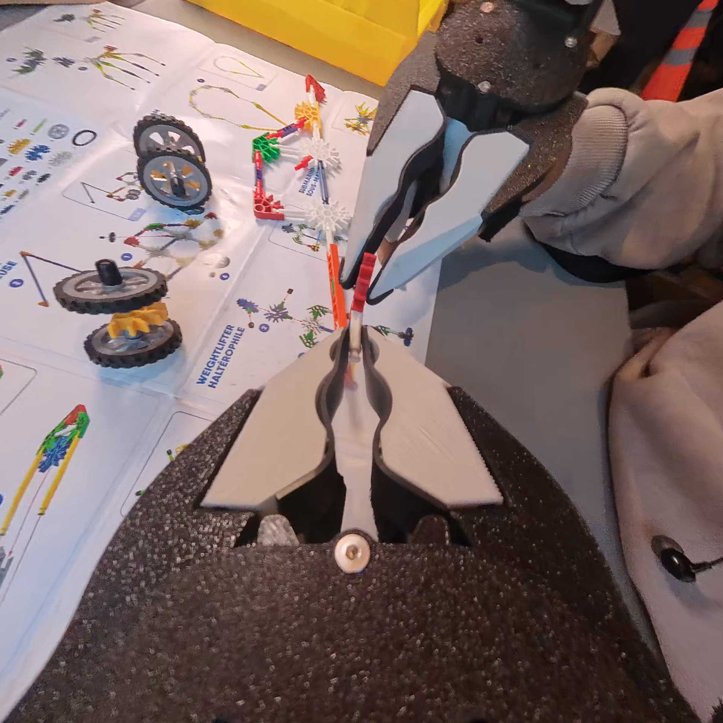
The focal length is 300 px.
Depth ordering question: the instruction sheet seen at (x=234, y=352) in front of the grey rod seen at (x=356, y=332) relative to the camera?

no

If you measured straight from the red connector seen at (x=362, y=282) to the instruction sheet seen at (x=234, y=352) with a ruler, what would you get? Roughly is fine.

10cm

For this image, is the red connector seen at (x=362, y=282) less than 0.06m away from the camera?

no

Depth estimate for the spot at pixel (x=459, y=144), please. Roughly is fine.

17cm

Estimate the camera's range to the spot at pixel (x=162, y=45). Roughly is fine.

31cm

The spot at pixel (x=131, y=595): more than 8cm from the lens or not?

no

